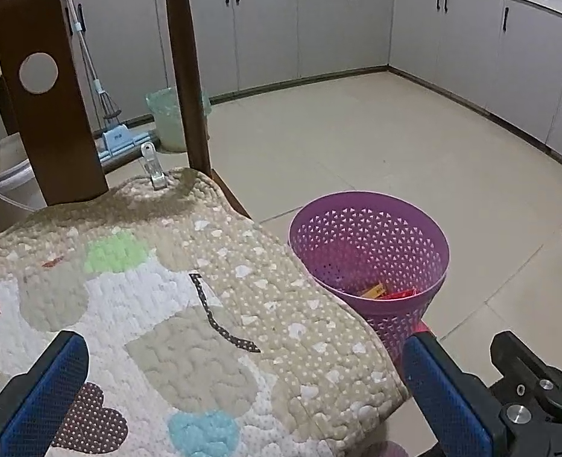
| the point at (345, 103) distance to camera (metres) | 1.86 |
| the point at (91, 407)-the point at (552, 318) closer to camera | point at (91, 407) |
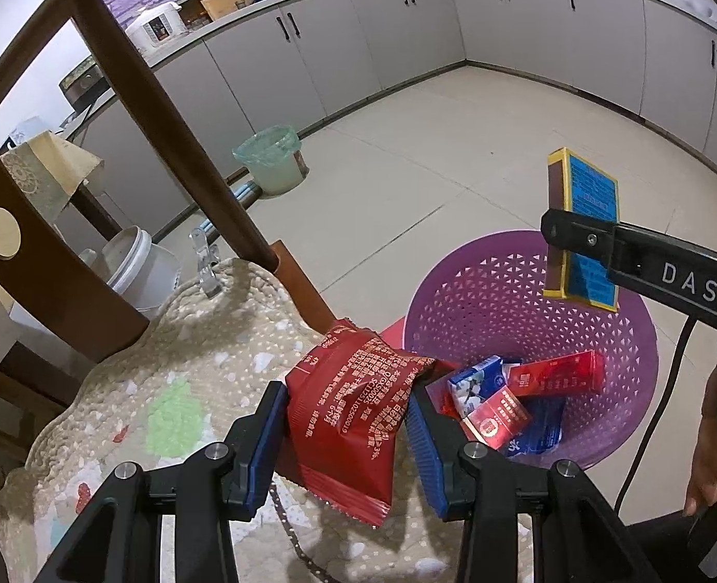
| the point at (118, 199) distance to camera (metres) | 1.09 |
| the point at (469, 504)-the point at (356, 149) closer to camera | point at (469, 504) |
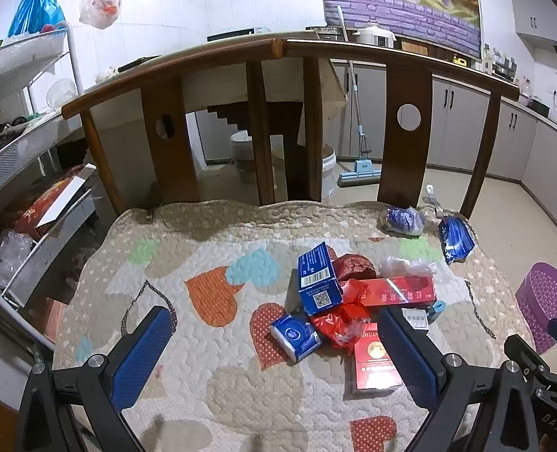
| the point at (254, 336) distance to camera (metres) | 0.29 |
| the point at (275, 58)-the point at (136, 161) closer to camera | point at (275, 58) |
